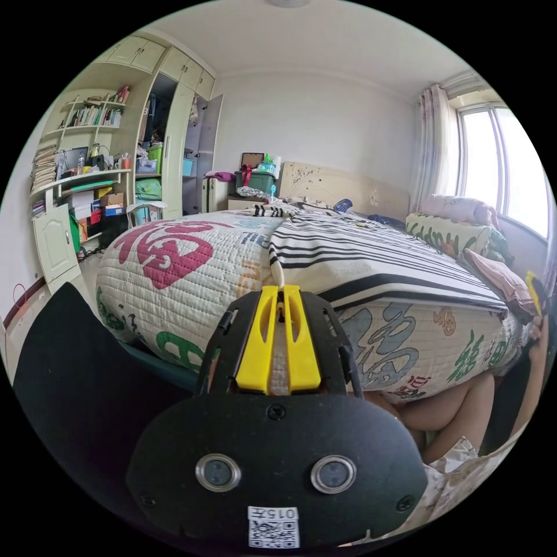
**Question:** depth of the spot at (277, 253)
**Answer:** 11.2 inches

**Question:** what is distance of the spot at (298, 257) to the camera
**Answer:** 11.0 inches

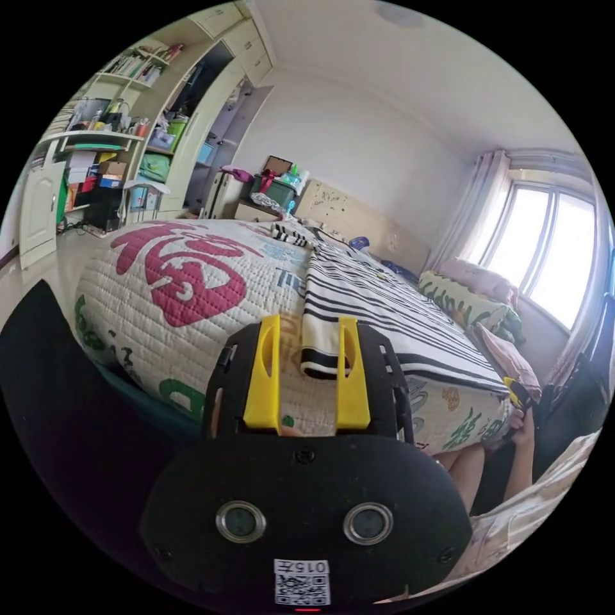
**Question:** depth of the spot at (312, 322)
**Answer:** 10.1 inches

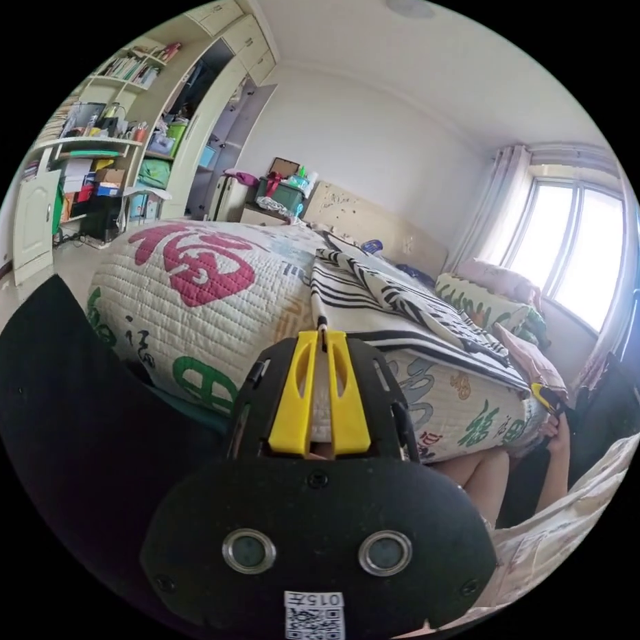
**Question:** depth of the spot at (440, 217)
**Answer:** 101.7 inches

